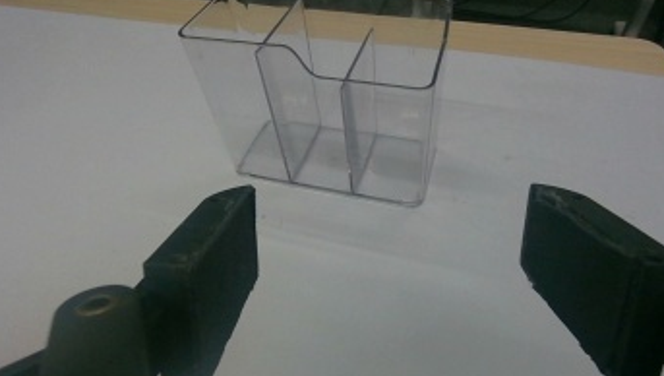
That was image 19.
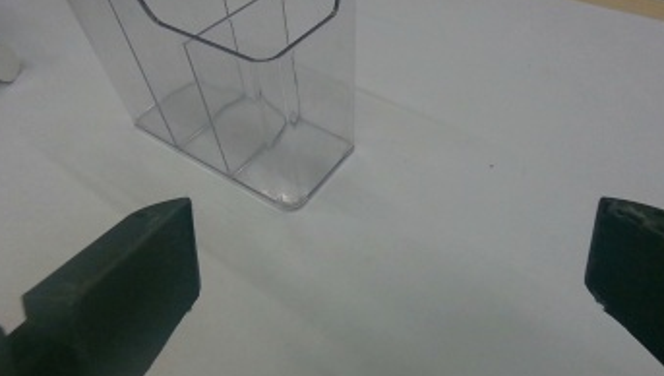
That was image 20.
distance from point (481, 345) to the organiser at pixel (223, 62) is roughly 148 millimeters
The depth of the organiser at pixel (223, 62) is 157 millimeters.
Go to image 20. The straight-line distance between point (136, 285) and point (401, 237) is 145 millimeters.
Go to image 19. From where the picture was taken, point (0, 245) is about 266 millimeters away.
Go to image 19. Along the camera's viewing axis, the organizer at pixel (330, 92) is 205 millimeters out.
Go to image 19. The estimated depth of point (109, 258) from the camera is 250 millimeters.
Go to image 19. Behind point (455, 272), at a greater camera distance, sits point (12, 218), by 59 millimeters.
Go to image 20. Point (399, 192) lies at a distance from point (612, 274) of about 139 millimeters.
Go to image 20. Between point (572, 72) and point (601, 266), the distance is 241 millimeters.
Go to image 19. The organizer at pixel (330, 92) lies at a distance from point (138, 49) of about 296 millimeters.
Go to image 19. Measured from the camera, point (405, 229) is 243 millimeters away.
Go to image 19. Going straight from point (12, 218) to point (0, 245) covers 21 millimeters.
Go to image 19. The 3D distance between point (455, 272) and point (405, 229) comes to 38 millimeters.
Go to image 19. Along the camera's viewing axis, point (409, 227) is 243 millimeters out.
